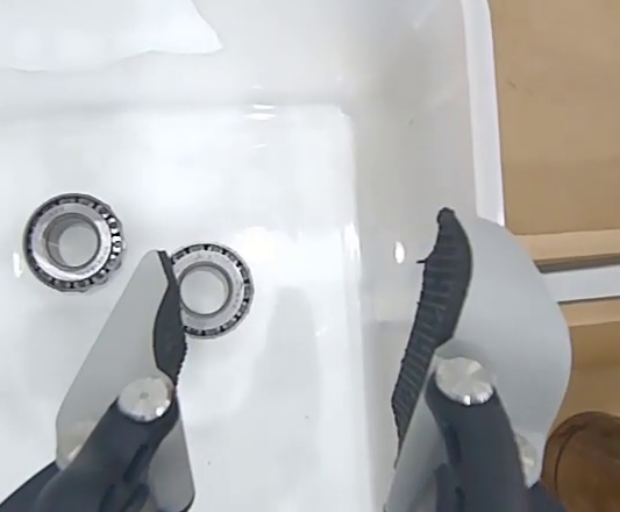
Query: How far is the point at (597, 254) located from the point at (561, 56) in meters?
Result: 0.121
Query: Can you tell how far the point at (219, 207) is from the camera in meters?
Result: 0.235
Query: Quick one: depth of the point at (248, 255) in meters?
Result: 0.235
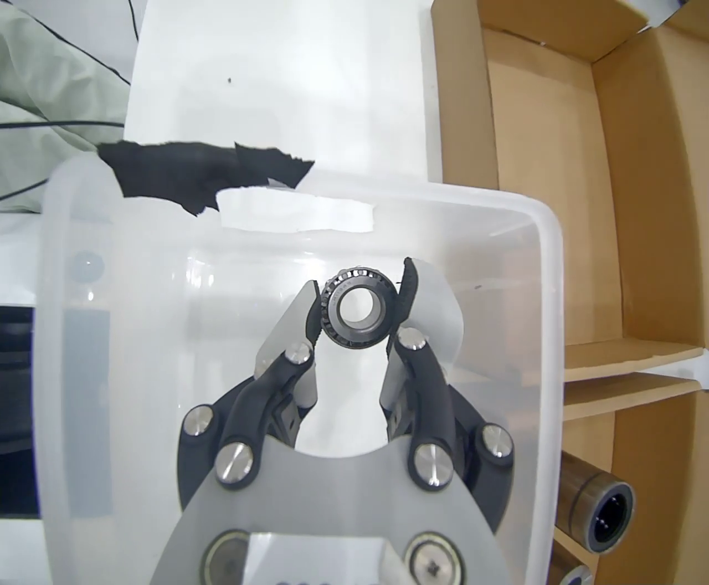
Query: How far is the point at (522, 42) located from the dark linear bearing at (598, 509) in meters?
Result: 0.386
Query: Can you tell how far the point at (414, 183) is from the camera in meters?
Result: 0.107
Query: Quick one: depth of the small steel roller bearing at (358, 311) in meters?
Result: 0.193
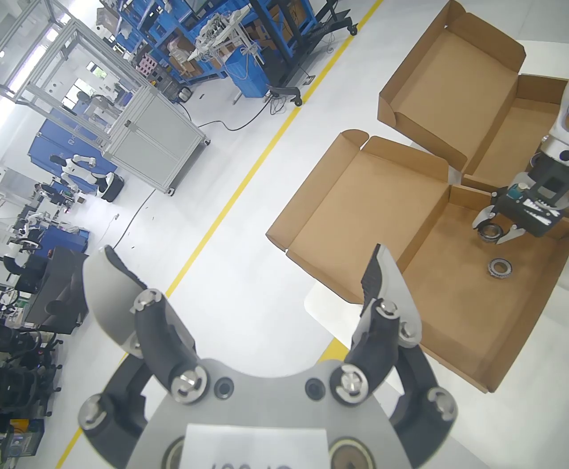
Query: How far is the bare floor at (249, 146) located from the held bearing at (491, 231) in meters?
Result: 2.112
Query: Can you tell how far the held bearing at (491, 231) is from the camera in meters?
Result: 0.363
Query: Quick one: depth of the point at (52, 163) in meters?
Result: 3.695
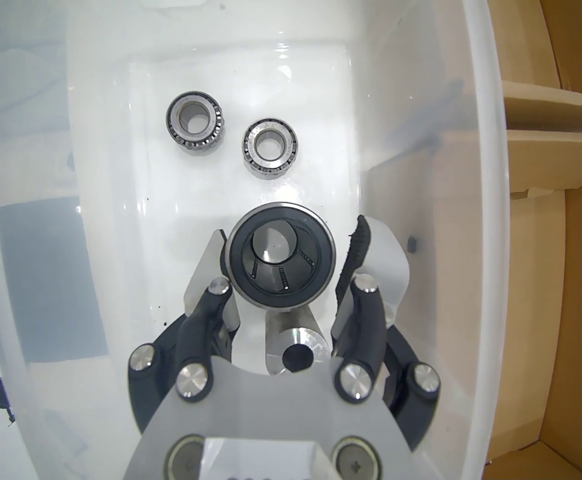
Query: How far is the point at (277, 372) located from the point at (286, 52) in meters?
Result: 0.218
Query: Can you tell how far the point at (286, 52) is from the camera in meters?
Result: 0.158
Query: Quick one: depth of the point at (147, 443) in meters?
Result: 0.046
